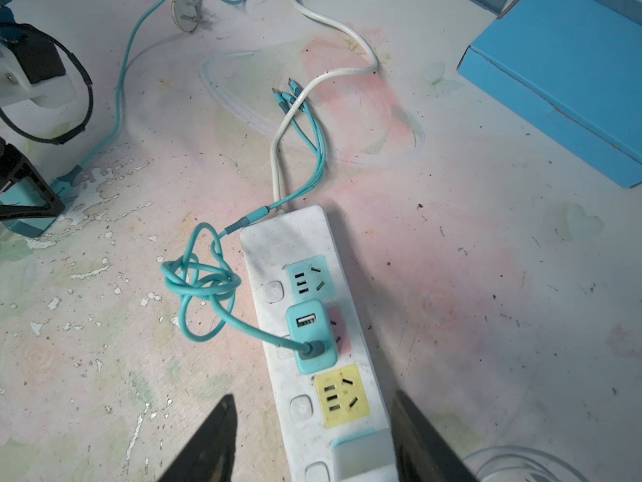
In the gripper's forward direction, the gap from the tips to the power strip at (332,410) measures 68 millimeters.
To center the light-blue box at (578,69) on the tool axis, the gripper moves 260 millimeters right and 117 millimeters up.
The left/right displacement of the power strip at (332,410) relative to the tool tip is 17 millimeters right.
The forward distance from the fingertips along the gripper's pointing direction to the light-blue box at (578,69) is 248 millimeters.
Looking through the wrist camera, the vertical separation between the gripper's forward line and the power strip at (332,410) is 102 millimeters down.
